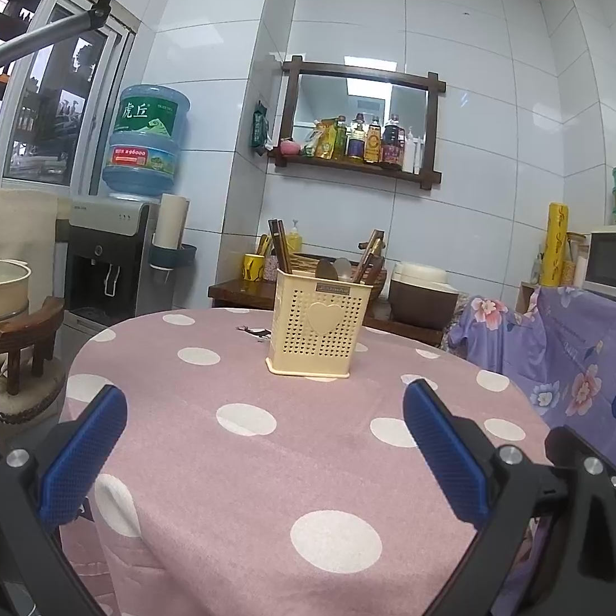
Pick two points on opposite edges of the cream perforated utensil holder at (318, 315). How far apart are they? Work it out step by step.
Actual span: about 13.6 cm
Edge pixels: (272, 321), (358, 335)
Span in the image = sqrt((358 - 272)^2 + (335 - 321)^2) = 87 px
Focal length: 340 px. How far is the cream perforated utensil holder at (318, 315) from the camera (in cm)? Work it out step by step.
Depth = focal length * actual span / span in the image = 340 * 13.6 / 87 = 53.1 cm
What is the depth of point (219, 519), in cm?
20.9
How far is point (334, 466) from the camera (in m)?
0.297
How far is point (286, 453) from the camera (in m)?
0.309
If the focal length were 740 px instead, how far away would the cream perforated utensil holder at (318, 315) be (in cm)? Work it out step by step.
Depth = focal length * actual span / span in the image = 740 * 13.6 / 87 = 115.7 cm
